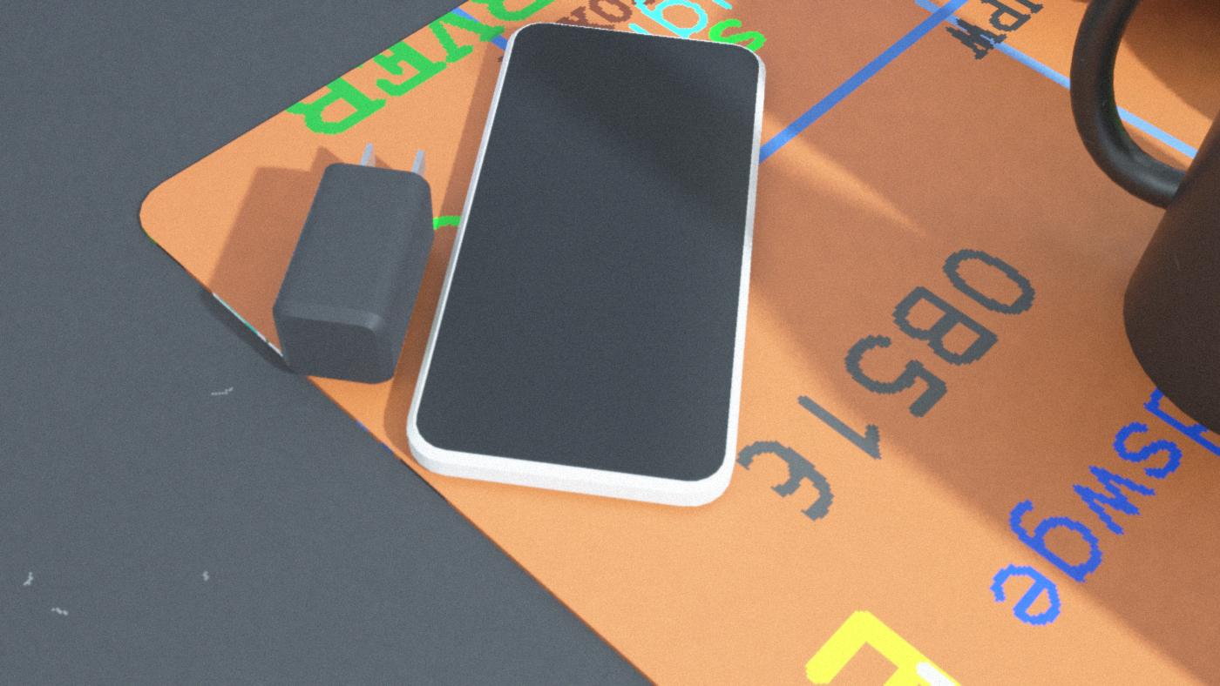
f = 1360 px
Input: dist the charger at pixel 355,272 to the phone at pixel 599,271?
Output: Approx. 5.9 cm.
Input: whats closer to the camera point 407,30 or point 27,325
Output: Point 27,325.
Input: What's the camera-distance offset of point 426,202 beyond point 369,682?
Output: Approx. 4.9 cm.
